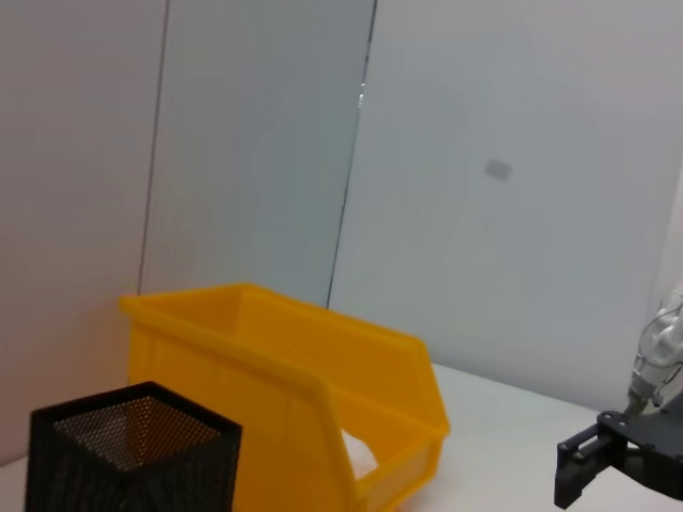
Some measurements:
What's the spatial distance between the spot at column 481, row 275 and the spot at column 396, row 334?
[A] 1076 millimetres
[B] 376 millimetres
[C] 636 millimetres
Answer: [B]
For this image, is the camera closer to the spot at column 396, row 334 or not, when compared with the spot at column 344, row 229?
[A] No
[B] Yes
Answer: [B]
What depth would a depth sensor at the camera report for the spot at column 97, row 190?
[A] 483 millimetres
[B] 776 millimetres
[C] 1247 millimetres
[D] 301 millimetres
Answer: [A]
